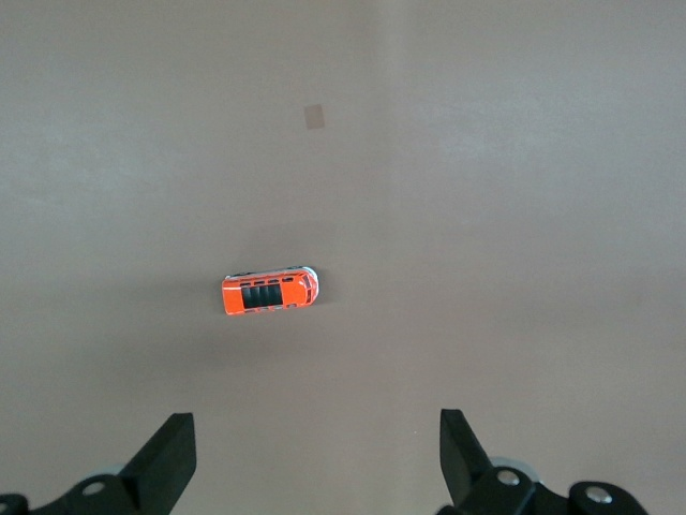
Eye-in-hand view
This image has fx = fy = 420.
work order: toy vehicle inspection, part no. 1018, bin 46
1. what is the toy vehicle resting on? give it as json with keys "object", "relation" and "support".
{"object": "toy vehicle", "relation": "on", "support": "plain smooth surface"}
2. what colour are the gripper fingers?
the gripper fingers are black.
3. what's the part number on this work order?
part no. 1018
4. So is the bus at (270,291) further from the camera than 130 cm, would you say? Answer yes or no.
no
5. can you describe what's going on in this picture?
a small toy bus sits by itself on a plain, smooth greyish-beige surface, seen from above. two dark gripper fingers poke in from the bottom edge, and neither is touching the toy. there's also a small faint brownish square on the surface.
